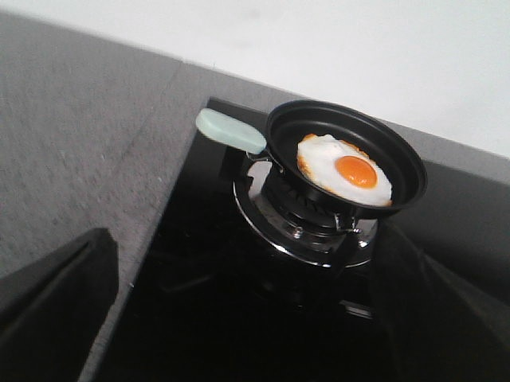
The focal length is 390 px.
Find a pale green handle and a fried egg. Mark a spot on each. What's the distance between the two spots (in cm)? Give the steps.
Pale green handle: pixel (220, 127), depth ≈ 29.6 cm
Fried egg: pixel (333, 163), depth ≈ 38.0 cm
Difference in the image plane ≈ 10.6 cm
Depth difference = 38.0 − 29.6 = 8.4 cm
Distance = √(difference in the image plane² + depth difference²) = √(10.6² + 8.4²) = 13.5 cm
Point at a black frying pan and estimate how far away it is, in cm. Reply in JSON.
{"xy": [298, 118], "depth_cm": 43.5}
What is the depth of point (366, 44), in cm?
59.2
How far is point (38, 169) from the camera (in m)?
0.371
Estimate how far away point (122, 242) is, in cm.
33.5
